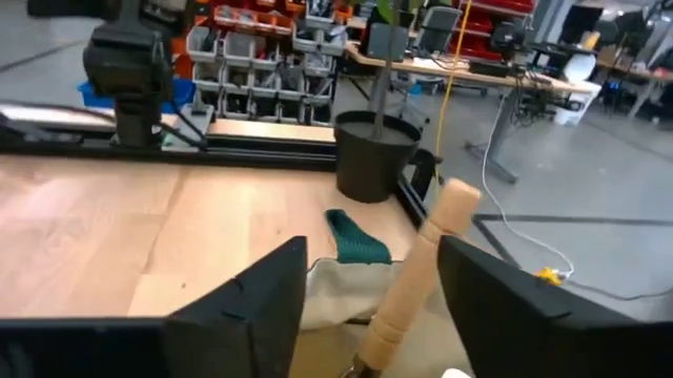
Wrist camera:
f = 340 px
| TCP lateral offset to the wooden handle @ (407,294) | Right by 0.018 meters. |
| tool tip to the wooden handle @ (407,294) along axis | 0.021 meters. |
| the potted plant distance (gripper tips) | 0.360 meters. |
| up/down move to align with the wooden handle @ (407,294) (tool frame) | Down by 0.035 meters. |
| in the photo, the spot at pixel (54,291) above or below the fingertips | Below. |
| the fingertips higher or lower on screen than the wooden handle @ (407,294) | Higher. |
